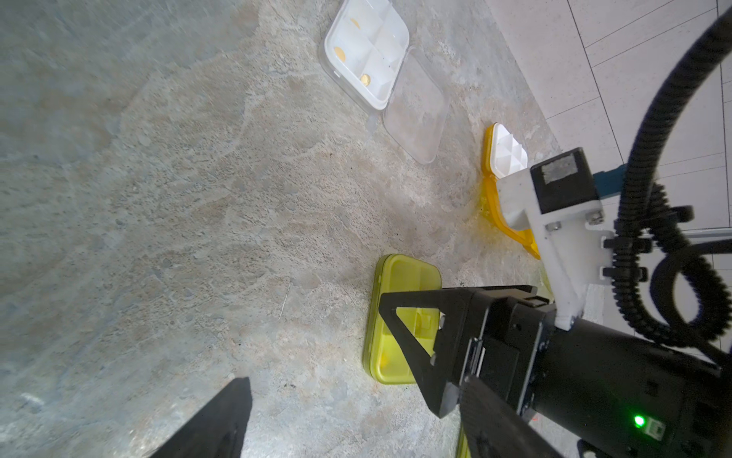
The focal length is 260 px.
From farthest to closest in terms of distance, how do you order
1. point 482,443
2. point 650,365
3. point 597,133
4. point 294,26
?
point 597,133 > point 294,26 > point 650,365 > point 482,443

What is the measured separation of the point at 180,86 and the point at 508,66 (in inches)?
17.93

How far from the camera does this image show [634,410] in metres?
0.106

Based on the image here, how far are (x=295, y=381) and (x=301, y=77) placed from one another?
0.649 feet

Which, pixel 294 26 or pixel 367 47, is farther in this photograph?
pixel 367 47

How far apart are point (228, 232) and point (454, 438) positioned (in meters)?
0.279

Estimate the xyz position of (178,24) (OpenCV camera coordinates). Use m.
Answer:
(-0.099, -0.114, 0.143)

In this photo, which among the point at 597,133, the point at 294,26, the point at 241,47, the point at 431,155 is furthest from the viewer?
the point at 597,133

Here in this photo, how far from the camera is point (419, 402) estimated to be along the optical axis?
0.760 feet

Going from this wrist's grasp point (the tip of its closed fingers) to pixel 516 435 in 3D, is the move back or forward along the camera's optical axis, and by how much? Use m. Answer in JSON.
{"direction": "back", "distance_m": 0.030}

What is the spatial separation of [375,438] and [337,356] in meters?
0.073

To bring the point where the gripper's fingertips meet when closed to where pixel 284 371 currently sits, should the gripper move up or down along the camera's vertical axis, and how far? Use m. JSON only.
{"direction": "down", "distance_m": 0.028}

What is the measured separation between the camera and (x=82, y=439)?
0.111 m

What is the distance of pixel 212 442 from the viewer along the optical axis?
0.221 feet

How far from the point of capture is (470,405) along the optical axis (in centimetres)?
8.7

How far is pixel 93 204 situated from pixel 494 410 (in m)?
0.179

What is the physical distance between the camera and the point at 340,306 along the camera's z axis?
191 mm

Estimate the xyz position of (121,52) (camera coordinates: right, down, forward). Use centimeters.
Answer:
(-11.7, -8.9, 12.8)

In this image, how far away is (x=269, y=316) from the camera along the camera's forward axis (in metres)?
0.161

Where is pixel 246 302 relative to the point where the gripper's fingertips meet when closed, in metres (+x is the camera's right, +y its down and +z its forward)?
(-0.065, -0.016, 0.059)

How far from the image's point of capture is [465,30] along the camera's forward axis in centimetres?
32.8

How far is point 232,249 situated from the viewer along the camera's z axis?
15.1cm

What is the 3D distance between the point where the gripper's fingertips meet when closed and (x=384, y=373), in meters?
0.112

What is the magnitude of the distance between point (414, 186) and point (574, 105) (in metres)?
0.440

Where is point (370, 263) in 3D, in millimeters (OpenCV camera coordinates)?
(12, 18, 210)

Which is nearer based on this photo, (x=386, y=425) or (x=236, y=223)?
(x=236, y=223)

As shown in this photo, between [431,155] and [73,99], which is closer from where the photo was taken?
[73,99]
